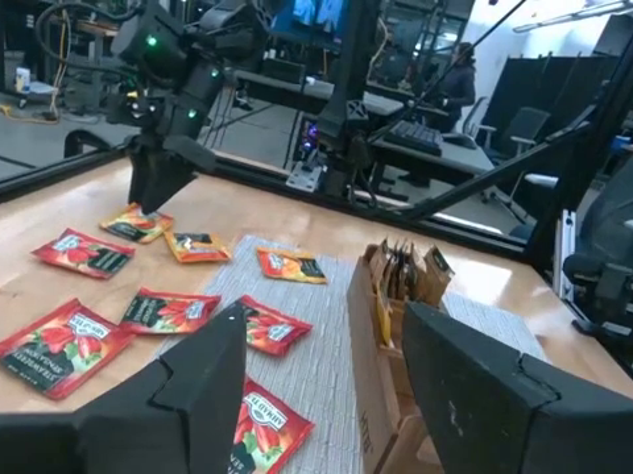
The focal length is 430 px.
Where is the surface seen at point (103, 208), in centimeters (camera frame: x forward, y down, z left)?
(48.4, -3.3, 25.2)

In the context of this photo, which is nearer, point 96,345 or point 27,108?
point 96,345

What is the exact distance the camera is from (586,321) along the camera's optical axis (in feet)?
1.765

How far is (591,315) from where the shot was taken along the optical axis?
1.940 ft

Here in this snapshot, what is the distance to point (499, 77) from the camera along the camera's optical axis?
3384 mm

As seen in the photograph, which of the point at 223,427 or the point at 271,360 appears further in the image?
the point at 271,360

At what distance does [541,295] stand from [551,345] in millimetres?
135

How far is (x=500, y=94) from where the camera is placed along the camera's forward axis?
136.06 inches

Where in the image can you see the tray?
(385, 310)

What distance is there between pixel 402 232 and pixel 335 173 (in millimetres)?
147

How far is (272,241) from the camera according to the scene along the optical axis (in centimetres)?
52.4

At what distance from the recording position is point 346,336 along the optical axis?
1.265ft

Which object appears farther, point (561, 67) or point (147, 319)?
point (561, 67)

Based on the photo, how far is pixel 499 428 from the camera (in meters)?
0.068

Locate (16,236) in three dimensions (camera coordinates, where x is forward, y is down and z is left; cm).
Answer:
(38.5, -0.1, 28.8)

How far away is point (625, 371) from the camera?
47.0 centimetres

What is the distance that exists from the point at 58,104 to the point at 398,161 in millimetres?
3302

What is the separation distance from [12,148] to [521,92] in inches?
135.48
